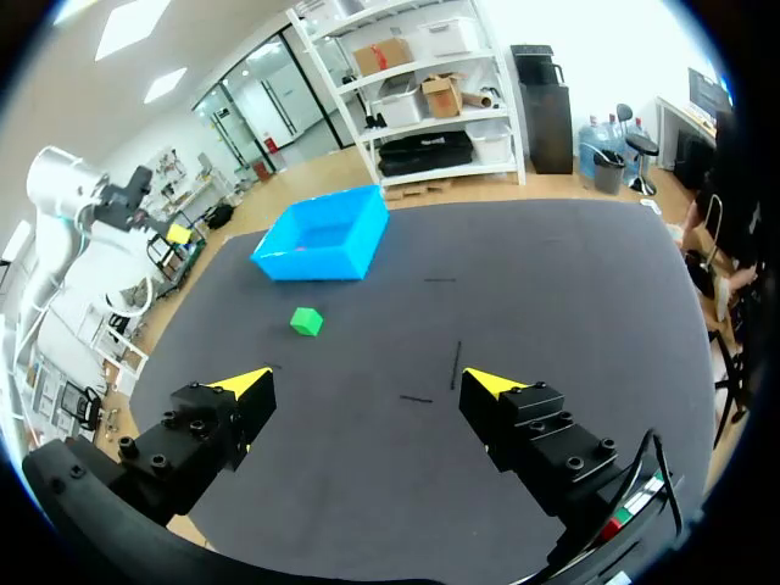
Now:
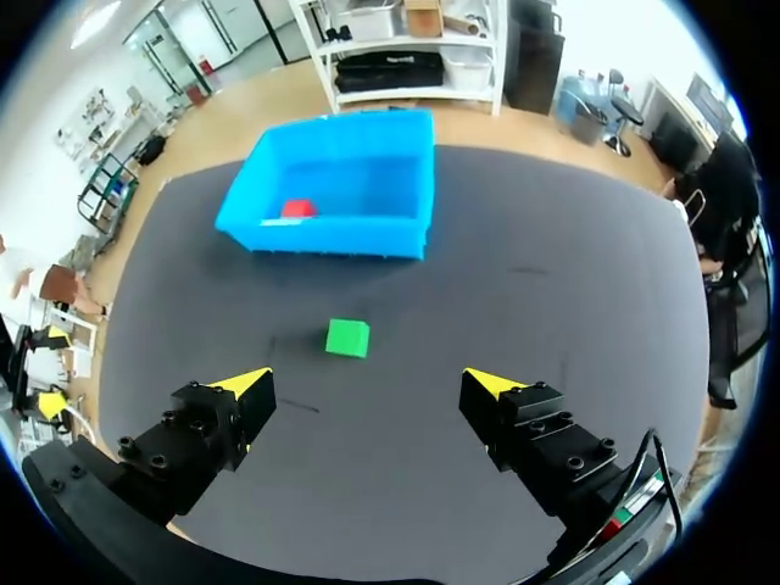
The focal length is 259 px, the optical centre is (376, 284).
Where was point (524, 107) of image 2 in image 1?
[549, 171]
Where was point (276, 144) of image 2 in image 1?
[297, 215]
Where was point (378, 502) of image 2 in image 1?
[297, 439]
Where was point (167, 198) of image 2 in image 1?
[229, 248]
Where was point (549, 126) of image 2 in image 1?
[574, 184]
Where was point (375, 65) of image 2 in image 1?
[412, 148]
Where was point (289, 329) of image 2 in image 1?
[283, 323]
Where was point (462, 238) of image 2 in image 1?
[394, 266]
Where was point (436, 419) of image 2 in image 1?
[348, 378]
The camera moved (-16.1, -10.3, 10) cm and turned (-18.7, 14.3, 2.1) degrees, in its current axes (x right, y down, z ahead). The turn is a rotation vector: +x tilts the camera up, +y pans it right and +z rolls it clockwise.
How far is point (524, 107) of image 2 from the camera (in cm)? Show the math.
In image 1: (549, 171)
Lens distortion: too large to triangulate
Estimated depth ≈ 126.1 cm
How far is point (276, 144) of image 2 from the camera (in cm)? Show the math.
In image 1: (297, 215)
Lens distortion: too large to triangulate
Estimated depth ≈ 30.6 cm
